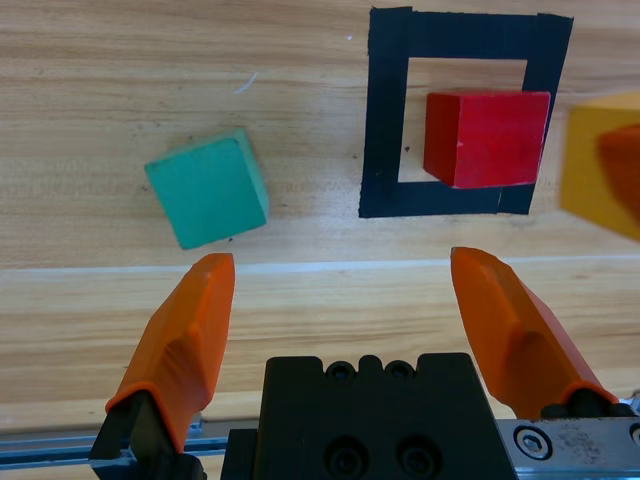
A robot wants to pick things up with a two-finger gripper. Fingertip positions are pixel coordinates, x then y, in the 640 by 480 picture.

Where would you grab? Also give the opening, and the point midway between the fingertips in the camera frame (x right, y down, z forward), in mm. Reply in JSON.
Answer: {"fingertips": [[455, 214], [473, 40]], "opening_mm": 85, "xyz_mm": [72, -54, 196]}

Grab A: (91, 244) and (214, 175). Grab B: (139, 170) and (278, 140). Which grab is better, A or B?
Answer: B

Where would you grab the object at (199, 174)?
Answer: [[154, 213], [282, 144]]

